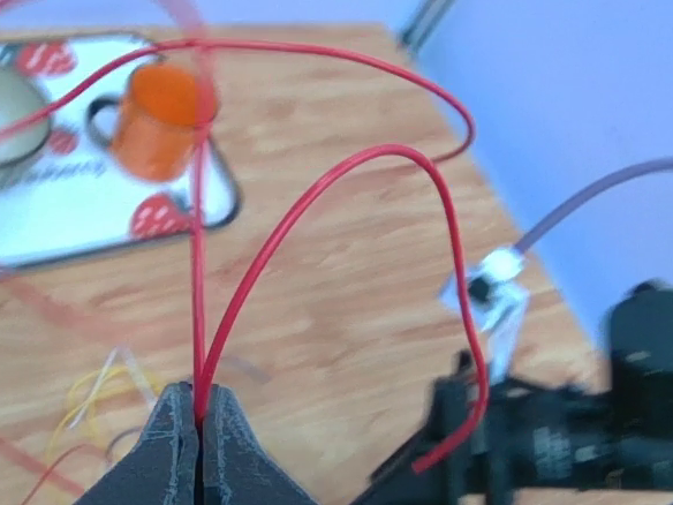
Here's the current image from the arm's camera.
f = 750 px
Question: the depth at point (337,226)? I need it in centimeters. Spell it out.
Answer: eighty-three centimetres

Question: the depth at point (512,363)? I need it in centimeters. Spell it out.
Answer: eighty-three centimetres

Question: the depth at point (383,498)? I need it in centimeters. Spell it out.
Answer: forty-four centimetres

Question: the depth at point (141,261)? I need it in centimeters. Spell it out.
Answer: sixty-eight centimetres

Question: the depth at point (45,60)? I need it in centimeters. Spell it out.
Answer: seventy-six centimetres

